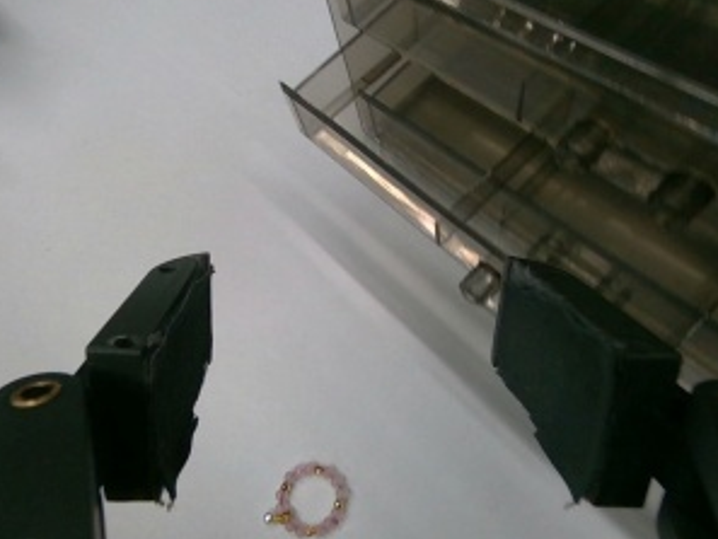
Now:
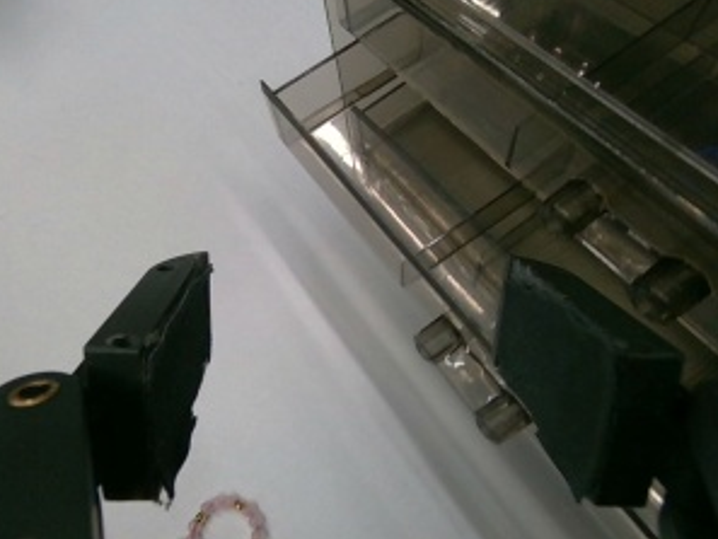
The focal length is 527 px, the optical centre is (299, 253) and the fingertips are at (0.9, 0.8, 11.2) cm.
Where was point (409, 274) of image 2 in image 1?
[443, 233]
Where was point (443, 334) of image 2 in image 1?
[485, 279]
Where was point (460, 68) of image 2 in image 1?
[461, 40]
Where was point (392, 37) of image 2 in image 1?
[393, 22]
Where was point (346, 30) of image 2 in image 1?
[350, 24]
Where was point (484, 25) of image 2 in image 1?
out of view
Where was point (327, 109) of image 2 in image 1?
[340, 100]
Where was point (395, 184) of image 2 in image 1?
[410, 158]
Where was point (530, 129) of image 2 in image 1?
[535, 83]
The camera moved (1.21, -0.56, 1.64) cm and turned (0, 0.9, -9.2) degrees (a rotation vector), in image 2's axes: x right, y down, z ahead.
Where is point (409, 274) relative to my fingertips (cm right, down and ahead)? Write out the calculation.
In image 1: (443, 233)
Lens distortion: small
Corrected for the turn = (443, 233) rotated by (0, -0.9, 9.2) degrees = (436, 256)
Shift in x = 436 - 409 = 27 px
Pixels from centre = 436 - 299 = 137 px
Depth = (focal length · move right - pixels from centre · move ahead) / shift = (527 · 1.21 - 137 · 1.64) / 27 = (637.67 - 224.68) / 27 = 412.99 / 27 = 15.3 cm
Right of the camera = (x - centre x) · depth / focal length = (409 - 299) · 15.3 / 527 = 3.2 cm
Down from the camera = (y - centre y) · depth / focal length = (274 - 253) · 15.3 / 527 = 0.6 cm
Offset = (right, down, depth) - fingertips = (3.2, 0.6, 15.3) - (0.9, 0.8, 11.2) = (2.3, -0.2, 4.1) cm
Between the fingers? no
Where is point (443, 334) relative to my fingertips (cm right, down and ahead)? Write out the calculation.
In image 1: (485, 279)
Lens distortion: small
Corrected for the turn = (485, 279) rotated by (0, -0.9, 9.2) degrees = (469, 307)
Shift in y = 307 - 334 = -27 px
Pixels from centre = 307 - 253 = 54 px
Depth = (focal length · move down - pixels from centre · move ahead) / shift = (527 · (-0.56) - 54 · 1.64) / (-27) = (-295.12 - 88.56) / (-27) = -383.68 / (-27) = 14.2 cm
Right of the camera = (x - centre x) · depth / focal length = (443 - 299) · 14.2 / 527 = 3.9 cm
Down from the camera = (y - centre y) · depth / focal length = (334 - 253) · 14.2 / 527 = 2.2 cm
Offset = (right, down, depth) - fingertips = (3.9, 2.2, 14.2) - (0.9, 0.8, 11.2) = (3.0, 1.4, 3.0) cm
Between the fingers? no
